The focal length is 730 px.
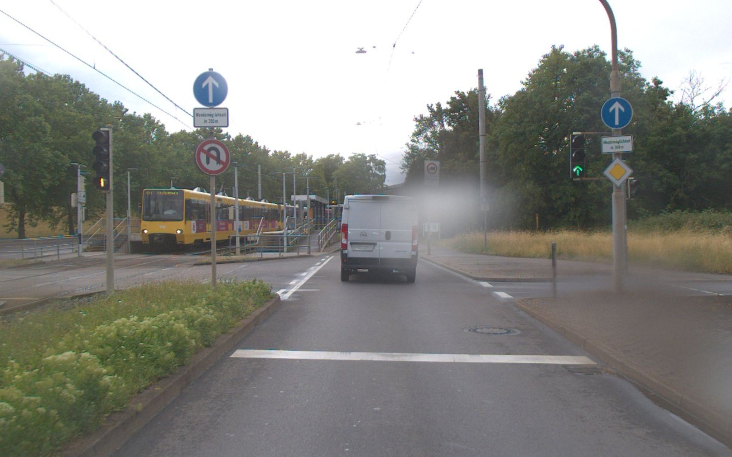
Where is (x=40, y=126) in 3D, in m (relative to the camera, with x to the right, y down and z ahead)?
(-27.79, -8.32, 63.62)

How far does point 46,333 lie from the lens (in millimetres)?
7229

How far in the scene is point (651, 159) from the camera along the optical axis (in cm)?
4493

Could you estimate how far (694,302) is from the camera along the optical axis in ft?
41.2

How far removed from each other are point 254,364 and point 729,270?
63.1 feet

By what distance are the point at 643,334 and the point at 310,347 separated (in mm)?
4393

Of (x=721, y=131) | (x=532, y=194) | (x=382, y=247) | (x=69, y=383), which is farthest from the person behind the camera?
(x=532, y=194)

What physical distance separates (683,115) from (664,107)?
11.0 feet

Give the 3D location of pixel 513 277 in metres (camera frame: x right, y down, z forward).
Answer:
(4.14, 1.31, 20.42)

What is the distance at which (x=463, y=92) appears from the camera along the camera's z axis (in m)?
66.3

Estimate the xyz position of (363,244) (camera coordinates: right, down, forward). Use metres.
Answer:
(-0.07, 0.38, 18.29)

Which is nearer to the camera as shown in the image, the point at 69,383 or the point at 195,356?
the point at 69,383

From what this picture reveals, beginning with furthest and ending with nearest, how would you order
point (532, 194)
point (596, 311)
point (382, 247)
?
1. point (532, 194)
2. point (382, 247)
3. point (596, 311)

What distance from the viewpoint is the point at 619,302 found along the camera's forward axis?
13.7 meters

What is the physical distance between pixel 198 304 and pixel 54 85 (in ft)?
249

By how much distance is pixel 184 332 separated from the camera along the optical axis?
7267mm

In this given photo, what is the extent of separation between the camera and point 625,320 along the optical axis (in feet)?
35.3

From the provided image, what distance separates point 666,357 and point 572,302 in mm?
5153

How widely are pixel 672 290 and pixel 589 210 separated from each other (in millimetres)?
31292

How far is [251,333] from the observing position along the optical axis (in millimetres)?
9657

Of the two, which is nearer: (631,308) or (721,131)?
(631,308)

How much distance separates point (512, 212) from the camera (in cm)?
5057

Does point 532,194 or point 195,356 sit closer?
point 195,356
